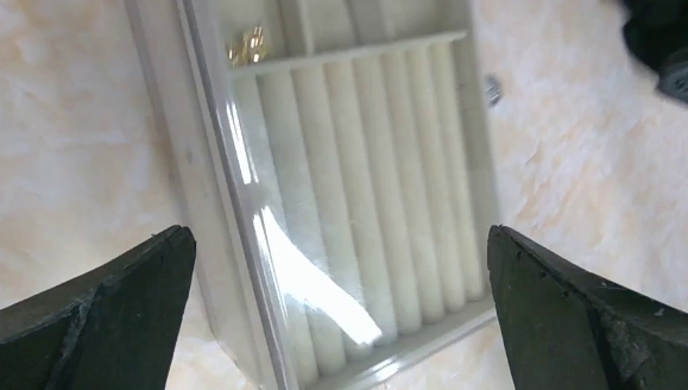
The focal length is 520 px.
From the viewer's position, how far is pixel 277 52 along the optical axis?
0.708 ft

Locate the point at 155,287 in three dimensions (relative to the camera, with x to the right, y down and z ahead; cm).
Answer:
(-4.4, 2.1, 11.9)

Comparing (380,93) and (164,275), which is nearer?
(164,275)

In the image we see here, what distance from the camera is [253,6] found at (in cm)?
21.1

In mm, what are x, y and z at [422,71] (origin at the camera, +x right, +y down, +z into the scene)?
(37, -59, 244)

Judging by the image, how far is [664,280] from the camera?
552 mm

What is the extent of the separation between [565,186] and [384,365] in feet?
0.94

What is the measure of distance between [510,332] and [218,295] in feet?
0.58

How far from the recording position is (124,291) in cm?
10.2

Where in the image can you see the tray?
(184, 126)

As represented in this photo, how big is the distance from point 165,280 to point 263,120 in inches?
3.80

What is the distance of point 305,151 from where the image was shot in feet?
0.72

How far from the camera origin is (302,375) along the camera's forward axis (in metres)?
0.22

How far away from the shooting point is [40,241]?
0.25 m

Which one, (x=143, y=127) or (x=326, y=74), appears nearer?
(x=326, y=74)

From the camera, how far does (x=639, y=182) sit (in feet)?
1.67

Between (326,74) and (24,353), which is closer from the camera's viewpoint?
(24,353)

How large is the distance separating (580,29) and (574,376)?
1.378 ft
